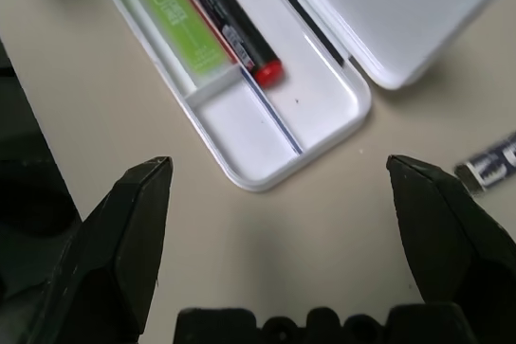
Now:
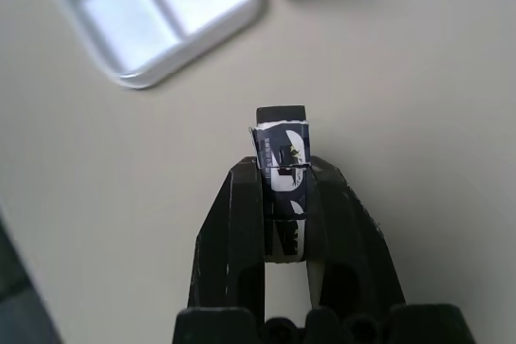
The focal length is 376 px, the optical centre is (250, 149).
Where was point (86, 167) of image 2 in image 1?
[208, 267]
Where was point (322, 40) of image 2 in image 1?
[426, 147]
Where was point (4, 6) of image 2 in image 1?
[130, 114]
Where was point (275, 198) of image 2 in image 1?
hidden
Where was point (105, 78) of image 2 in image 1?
[224, 181]
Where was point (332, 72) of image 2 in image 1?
hidden
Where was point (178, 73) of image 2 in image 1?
[292, 177]
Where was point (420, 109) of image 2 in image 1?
out of view
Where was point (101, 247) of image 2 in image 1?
out of view
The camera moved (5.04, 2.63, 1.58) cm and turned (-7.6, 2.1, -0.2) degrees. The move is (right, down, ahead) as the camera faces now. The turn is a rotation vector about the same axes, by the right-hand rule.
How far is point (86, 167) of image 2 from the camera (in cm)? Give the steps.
Match in image 1: (208, 267)
Lens distortion: small
Without the rotation = (208, 267) rotated by (7.6, -2.1, 0.2) degrees = (195, 214)
Shift in x = 195 - 86 = 109 px
Pixels from centre = 195 - 250 = -55 px
Depth = (focal length * move right - pixels from centre * move ahead) / shift = (376 * 5.04 - (-55) * 1.58) / 109 = (1895.04 - (-86.9)) / 109 = 1981.94 / 109 = 18.2 cm
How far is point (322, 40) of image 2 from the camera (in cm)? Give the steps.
Match in image 1: (426, 147)
Lens distortion: small
Without the rotation = (426, 147) rotated by (7.6, -2.1, 0.2) degrees = (411, 98)
Shift in x = 411 - 322 = 89 px
Pixels from centre = 411 - 250 = 161 px
Depth = (focal length * move right - pixels from centre * move ahead) / shift = (376 * 5.04 - 161 * 1.58) / 89 = (1895.04 - 254.38) / 89 = 1640.66 / 89 = 18.4 cm
